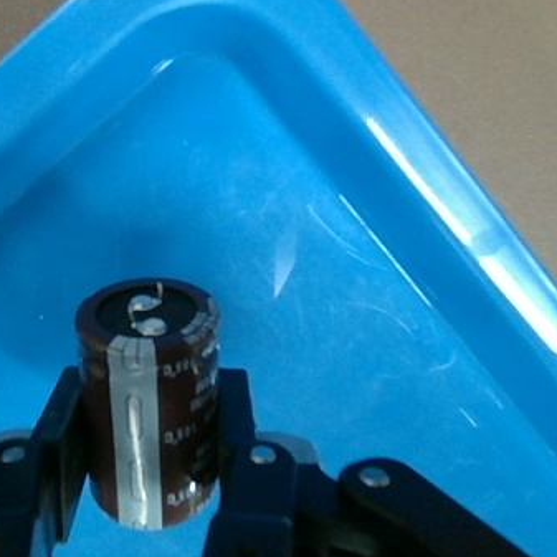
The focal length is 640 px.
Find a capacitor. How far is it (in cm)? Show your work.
Pixel: (146, 331)
Endpoints: (147, 280), (147, 528)
Span in pixels = 528 - 280 = 248 px
Real span: about 5.1 cm
Distance = focal length * real span / span in pixels = 640 * 5.1 / 248 = 13.2 cm
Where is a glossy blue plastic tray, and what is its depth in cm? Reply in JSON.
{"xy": [200, 124], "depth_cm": 16.4}
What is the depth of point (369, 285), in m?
0.173
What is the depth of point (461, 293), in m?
0.154
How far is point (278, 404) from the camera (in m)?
0.180
